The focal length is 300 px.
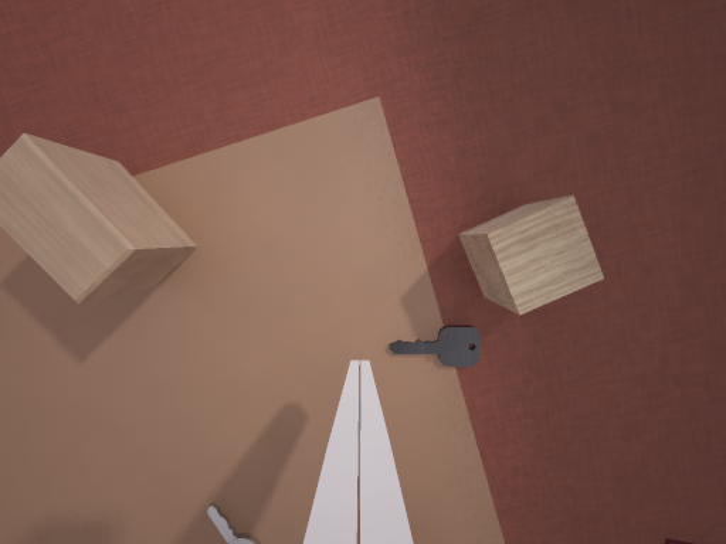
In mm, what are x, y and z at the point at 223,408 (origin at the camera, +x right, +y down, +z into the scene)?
(-82, 80, 175)

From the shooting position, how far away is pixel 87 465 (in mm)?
180

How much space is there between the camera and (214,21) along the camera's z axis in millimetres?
151

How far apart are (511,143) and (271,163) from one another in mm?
127

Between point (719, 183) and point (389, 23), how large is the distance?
0.635 feet

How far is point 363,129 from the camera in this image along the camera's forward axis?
0.513ft

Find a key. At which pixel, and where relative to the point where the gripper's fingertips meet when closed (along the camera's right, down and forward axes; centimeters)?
(445, 346), offset (4.8, -0.2, 3.7)

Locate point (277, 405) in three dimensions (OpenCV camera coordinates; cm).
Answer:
(-5.0, 7.8, 17.5)

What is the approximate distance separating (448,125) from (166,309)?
0.184 m

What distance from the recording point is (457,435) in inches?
6.93

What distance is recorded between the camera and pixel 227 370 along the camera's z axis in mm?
172

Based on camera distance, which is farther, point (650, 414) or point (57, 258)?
point (650, 414)

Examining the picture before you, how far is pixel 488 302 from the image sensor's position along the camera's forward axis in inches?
6.58

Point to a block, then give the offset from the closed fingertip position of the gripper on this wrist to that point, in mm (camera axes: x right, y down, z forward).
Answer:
(85, 220), offset (-107, -64, -13)

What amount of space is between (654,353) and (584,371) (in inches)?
1.57

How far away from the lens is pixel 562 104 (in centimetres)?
15.5

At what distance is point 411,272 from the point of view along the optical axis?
165 millimetres

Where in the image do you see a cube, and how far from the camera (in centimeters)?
[532, 254], 12.6 centimeters

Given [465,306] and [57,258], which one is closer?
[57,258]
